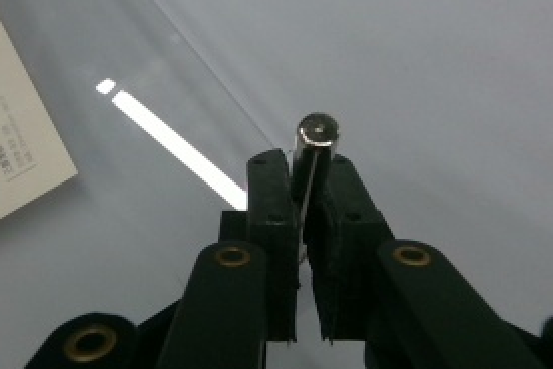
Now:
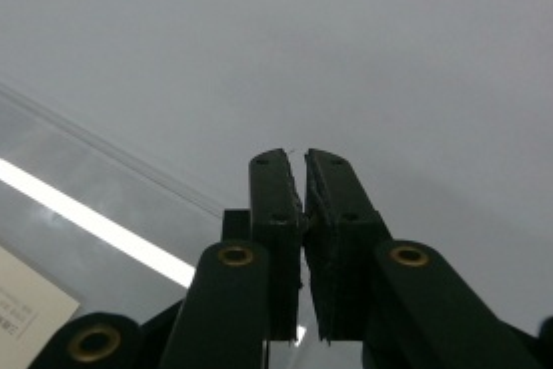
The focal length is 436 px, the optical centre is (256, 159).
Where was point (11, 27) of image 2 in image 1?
[360, 31]
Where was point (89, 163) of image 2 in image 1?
[505, 230]
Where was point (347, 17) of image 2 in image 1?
out of view
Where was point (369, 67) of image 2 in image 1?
out of view
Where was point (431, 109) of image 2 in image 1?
out of view
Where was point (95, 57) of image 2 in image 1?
[474, 83]
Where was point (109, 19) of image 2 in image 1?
[478, 35]
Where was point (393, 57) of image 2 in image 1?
out of view
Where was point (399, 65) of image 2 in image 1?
out of view
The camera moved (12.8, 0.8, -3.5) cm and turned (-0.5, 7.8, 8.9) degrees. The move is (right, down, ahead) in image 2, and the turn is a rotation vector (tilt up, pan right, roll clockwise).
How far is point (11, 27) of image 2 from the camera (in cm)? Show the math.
Match in image 1: (360, 31)
Lens distortion: small
Corrected for the turn = (360, 31) rotated by (0.5, -7.8, -8.9) degrees = (279, 20)
Parallax in x = 279 - 11 = 268 px
Pixels from centre = 279 - 256 = 23 px
Depth = (focal length × move right - pixels from centre × move ahead) / parallax = (436 × 12.8 - 23 × (-3.5)) / 268 = (5580.8 - (-80.5)) / 268 = 5661.3 / 268 = 21.1 cm
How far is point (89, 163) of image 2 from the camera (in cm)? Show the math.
Match in image 1: (505, 230)
Lens distortion: small
Corrected for the turn = (505, 230) rotated by (0.5, -7.8, -8.9) degrees = (438, 189)
Parallax in x = 438 - 89 = 349 px
Pixels from centre = 438 - 256 = 182 px
Depth = (focal length × move right - pixels from centre × move ahead) / parallax = (436 × 12.8 - 182 × (-3.5)) / 349 = (5580.8 - (-637)) / 349 = 6217.8 / 349 = 17.8 cm
